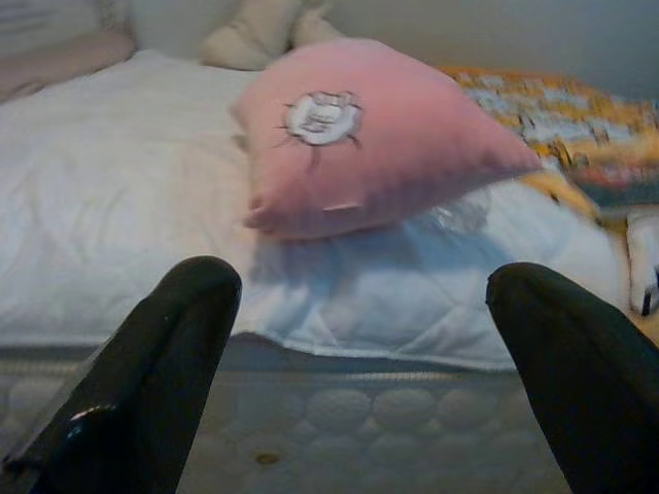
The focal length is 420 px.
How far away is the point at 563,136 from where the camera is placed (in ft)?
2.800

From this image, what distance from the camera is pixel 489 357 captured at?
41.7 cm

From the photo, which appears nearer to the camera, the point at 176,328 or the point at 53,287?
the point at 176,328

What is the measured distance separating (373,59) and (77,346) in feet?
1.339

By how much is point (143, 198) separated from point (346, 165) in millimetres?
259

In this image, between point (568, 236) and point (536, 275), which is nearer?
point (536, 275)

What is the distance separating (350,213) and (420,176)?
7.0cm

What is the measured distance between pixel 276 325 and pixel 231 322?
287 mm

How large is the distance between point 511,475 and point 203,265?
562 mm

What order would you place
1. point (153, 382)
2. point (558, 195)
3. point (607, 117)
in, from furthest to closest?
point (607, 117) > point (558, 195) > point (153, 382)

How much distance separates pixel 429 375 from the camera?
42.4 cm

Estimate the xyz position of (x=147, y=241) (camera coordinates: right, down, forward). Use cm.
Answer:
(-18.4, -0.9, 42.0)

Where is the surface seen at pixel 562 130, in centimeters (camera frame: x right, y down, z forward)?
(48.8, -25.6, 89.6)

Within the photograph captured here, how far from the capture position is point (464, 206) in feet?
1.753

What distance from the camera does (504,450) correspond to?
487 millimetres

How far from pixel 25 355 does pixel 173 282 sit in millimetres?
391

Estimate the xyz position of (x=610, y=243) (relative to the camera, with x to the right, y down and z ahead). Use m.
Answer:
(0.325, -0.008, 0.495)

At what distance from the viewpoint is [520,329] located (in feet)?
0.298

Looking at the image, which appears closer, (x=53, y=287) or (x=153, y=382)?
(x=153, y=382)

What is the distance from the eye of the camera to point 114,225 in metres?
0.433

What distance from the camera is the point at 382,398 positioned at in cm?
43.1

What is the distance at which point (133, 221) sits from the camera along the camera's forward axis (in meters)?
0.441

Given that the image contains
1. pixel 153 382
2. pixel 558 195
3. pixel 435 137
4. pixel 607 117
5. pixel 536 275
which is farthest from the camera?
pixel 607 117
